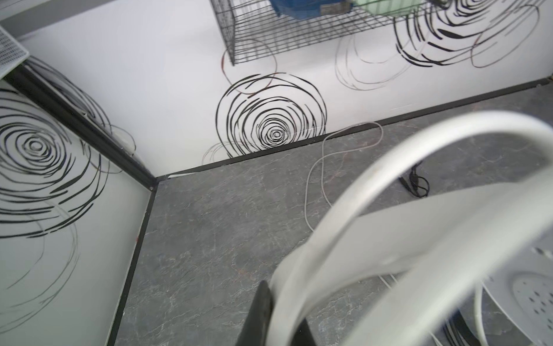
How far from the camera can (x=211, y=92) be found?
0.480 meters

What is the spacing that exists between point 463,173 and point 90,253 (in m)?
0.840

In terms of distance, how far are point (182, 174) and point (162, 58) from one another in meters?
0.303

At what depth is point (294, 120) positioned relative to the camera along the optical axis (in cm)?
55.9

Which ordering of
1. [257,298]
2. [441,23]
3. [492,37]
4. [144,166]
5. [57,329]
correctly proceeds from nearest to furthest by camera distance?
[257,298]
[57,329]
[441,23]
[492,37]
[144,166]

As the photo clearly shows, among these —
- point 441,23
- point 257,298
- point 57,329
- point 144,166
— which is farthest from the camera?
point 144,166

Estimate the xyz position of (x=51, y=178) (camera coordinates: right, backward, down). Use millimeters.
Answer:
(-463, -402, 11)

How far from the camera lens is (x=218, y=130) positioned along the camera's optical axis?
561 millimetres

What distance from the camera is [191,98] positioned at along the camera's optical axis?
0.485 metres

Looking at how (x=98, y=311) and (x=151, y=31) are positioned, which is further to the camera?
(x=98, y=311)

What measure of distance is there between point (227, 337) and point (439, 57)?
0.719m

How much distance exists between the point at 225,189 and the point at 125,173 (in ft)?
1.010

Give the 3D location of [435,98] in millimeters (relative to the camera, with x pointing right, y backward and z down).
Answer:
(437, -541, -191)

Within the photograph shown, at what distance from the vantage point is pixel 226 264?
16.59 inches

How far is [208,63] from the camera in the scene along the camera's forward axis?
43.2cm

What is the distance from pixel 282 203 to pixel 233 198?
13.4 cm

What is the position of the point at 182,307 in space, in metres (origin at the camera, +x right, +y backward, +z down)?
(-0.189, -0.391, 0.254)

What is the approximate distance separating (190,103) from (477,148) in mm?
681

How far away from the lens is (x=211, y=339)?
35.2 cm

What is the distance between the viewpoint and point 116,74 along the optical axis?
0.427 m

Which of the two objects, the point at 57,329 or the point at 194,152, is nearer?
the point at 57,329

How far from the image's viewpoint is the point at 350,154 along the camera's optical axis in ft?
1.668

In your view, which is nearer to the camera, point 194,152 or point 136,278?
point 136,278
